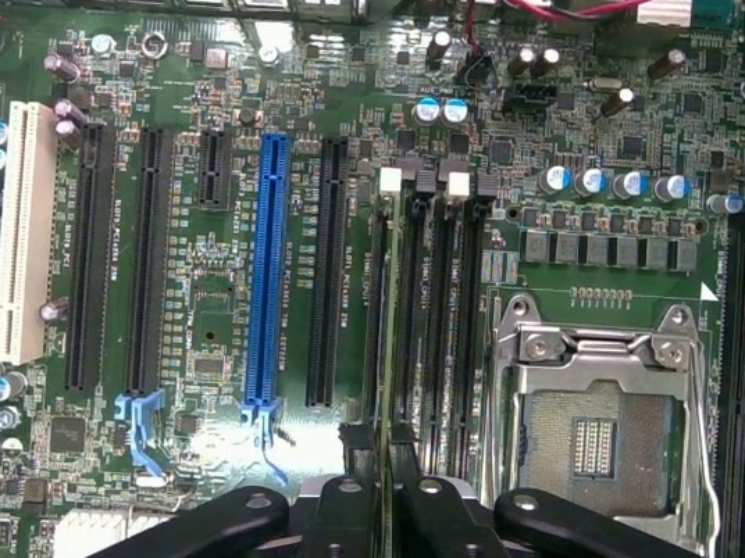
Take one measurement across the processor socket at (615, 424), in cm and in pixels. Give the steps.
Real size ≈ 7.6 cm
Edge pixels: (485, 416), (706, 430)
Apparent size = √((706 − 485)² + (430 − 416)²) = 221 px
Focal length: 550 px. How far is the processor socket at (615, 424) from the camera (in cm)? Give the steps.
Distance from the camera = focal length × real size / apparent size = 550 × 7.6 / 221 = 18.9 cm
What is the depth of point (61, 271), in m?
0.188
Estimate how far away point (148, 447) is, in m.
0.188
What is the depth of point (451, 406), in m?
0.188
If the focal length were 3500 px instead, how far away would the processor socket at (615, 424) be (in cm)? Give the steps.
Distance from the camera = focal length × real size / apparent size = 3500 × 7.6 / 221 = 120.4 cm
